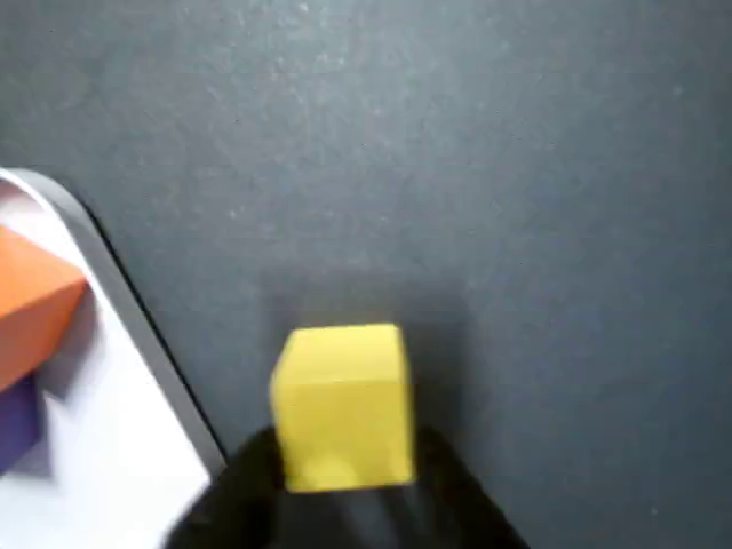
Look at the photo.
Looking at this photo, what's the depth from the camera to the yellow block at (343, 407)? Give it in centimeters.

Around 7.0 cm.

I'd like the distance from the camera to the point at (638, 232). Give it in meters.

Around 0.083 m.

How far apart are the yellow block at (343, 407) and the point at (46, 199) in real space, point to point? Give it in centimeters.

Around 6.7 cm.

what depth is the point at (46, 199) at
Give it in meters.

Around 0.074 m.

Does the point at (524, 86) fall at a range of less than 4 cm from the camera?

No.

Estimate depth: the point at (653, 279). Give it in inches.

Around 3.4 in.

